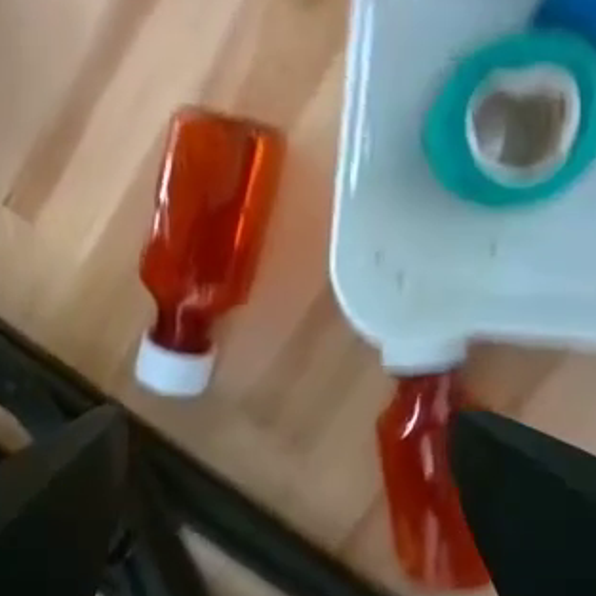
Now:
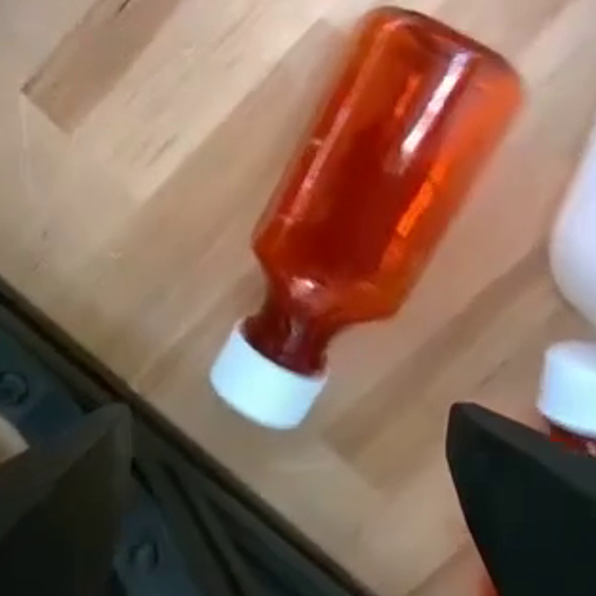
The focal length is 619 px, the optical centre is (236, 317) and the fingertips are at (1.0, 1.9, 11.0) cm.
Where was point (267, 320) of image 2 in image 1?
[160, 322]
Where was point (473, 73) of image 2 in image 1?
[249, 139]
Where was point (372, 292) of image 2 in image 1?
[225, 289]
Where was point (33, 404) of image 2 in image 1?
[25, 400]
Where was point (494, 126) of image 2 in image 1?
[273, 170]
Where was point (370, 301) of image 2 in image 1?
[225, 295]
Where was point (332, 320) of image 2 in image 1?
[204, 314]
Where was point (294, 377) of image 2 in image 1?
[189, 357]
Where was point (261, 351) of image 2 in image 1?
[162, 344]
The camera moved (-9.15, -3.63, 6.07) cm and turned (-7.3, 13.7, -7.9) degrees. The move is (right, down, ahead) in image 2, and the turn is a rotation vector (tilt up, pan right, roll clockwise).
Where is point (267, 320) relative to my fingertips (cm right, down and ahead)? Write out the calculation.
In image 1: (160, 322)
Lens distortion: small
Corrected for the turn = (160, 322) rotated by (7.3, -13.7, 7.9) degrees = (7, 219)
Disparity in x = 7 − 267 = -260 px
Pixels from centre = 7 − 236 = -229 px
Depth = (focal length × move right − pixels from centre × move ahead) / disparity = (619 × (-9.15) − (-229) × 6.07) / (-260) = (-5663.85 − (-1390.03)) / (-260) = -4273.82 / (-260) = 16.4 cm
Right of the camera = (x − centre x) × depth / focal length = (267 − 236) × 16.4 / 619 = 0.8 cm
Down from the camera = (y − centre y) × depth / focal length = (320 − 317) × 16.4 / 619 = 0.1 cm
Offset = (right, down, depth) − fingertips = (0.8, 0.1, 16.4) − (1.0, 1.9, 11.0) = (-0.2, -1.8, 5.4) cm
Would the fingertips close on that exact spot? no
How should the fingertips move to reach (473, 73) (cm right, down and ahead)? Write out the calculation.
In image 1: (249, 139)
Lens distortion: small
Corrected for the turn = (249, 139) rotated by (7.3, -13.7, 7.9) degrees = (128, 38)
Disparity in x = 128 − 473 = -345 px
Pixels from centre = 128 − 236 = -108 px
Depth = (focal length × move right − pixels from centre × move ahead) / disparity = (619 × (-9.15) − (-108) × 6.07) / (-345) = (-5663.85 − (-655.56)) / (-345) = -5008.29 / (-345) = 14.5 cm
Right of the camera = (x − centre x) × depth / focal length = (473 − 236) × 14.5 / 619 = 5.6 cm
Down from the camera = (y − centre y) × depth / focal length = (73 − 317) × 14.5 / 619 = -5.7 cm
Offset = (right, down, depth) − fingertips = (5.6, -5.7, 14.5) − (1.0, 1.9, 11.0) = (4.6, -7.6, 3.5) cm
Would the fingertips close on that exact spot? no
